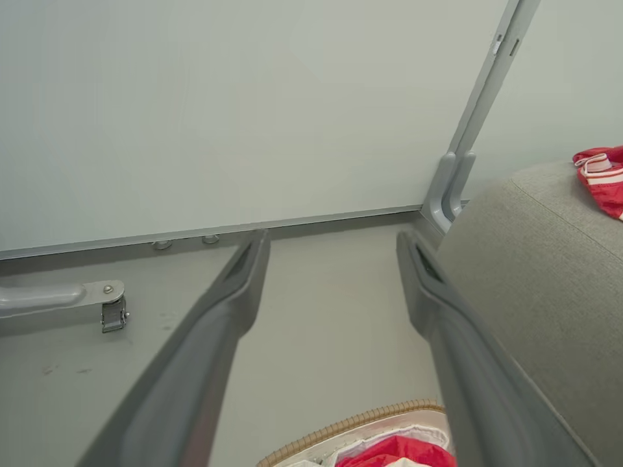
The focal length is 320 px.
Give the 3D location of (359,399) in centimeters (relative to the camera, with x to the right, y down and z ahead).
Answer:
(8.0, 27.4, 52.4)

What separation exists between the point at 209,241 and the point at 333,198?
305 mm

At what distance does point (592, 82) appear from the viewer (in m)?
0.760

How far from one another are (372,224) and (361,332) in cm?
35.3

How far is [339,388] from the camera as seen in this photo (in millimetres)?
534

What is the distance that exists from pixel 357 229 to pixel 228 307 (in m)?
0.793

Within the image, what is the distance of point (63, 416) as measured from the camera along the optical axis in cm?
45.1

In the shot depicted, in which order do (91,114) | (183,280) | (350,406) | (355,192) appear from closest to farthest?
(91,114) < (350,406) < (183,280) < (355,192)

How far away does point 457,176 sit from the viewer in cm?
81.1

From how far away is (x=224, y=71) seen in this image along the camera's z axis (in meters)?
0.483

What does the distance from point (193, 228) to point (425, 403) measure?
51.6 cm

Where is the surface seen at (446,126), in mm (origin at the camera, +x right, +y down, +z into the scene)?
(308, -244, 702)

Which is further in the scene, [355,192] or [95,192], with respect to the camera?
[355,192]

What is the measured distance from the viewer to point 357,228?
0.863m

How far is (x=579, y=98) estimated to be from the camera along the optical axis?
77.9 centimetres

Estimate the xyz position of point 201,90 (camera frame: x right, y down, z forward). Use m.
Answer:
(-0.171, -0.224, 0.490)

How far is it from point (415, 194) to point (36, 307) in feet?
2.612

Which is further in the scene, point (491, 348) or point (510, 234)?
point (510, 234)

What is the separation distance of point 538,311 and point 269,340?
1.414 ft

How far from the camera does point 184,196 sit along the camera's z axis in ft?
1.977

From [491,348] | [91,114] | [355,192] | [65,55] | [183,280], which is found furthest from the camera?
[355,192]

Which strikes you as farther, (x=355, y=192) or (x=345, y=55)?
(x=355, y=192)

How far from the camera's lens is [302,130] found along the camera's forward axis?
1.947 ft
